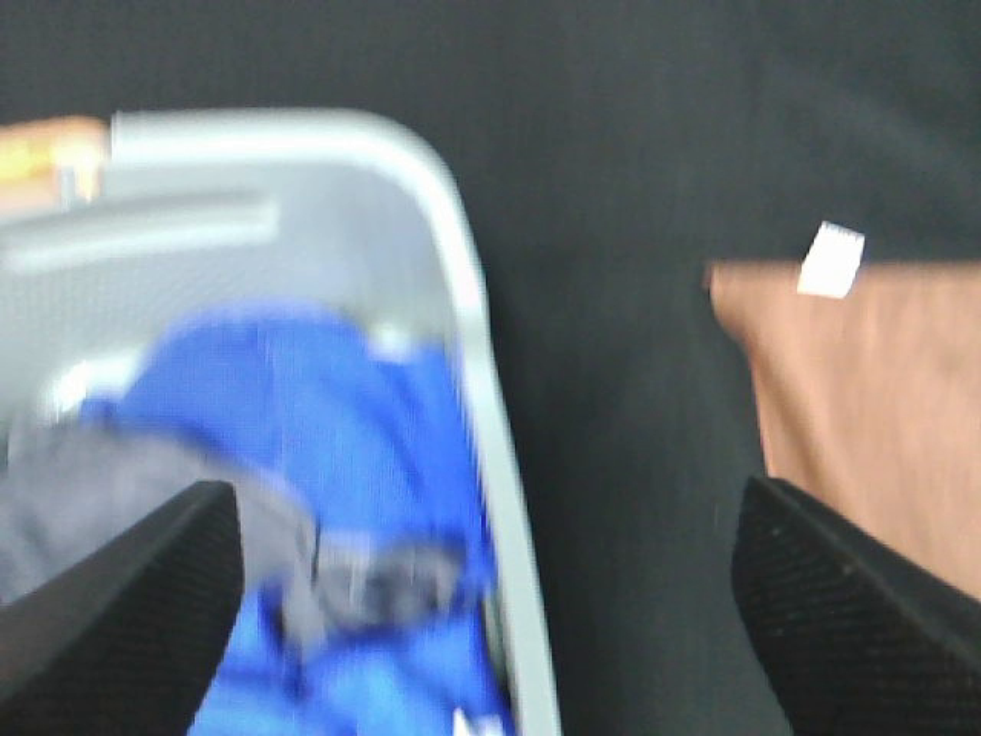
> If the white bin near [331, 207] were slid straight up to the top edge of the photo, would it still be in the right half? Answer in JSON.
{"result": "no"}
> To make the centring error on the white bin near [331, 207] worse, should the camera be rotated left or right? Answer in JSON.
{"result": "right"}
